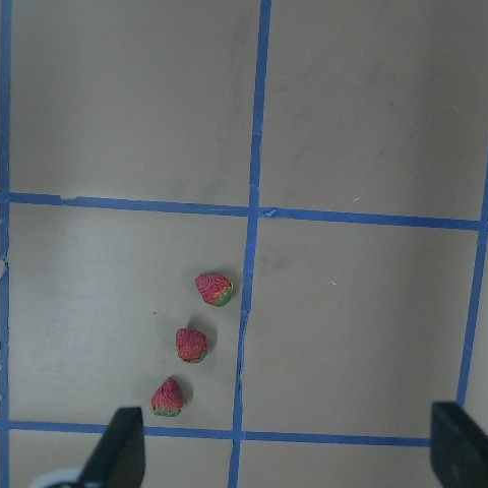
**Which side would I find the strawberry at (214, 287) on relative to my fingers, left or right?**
left

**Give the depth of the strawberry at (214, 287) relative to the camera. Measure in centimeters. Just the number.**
45.3

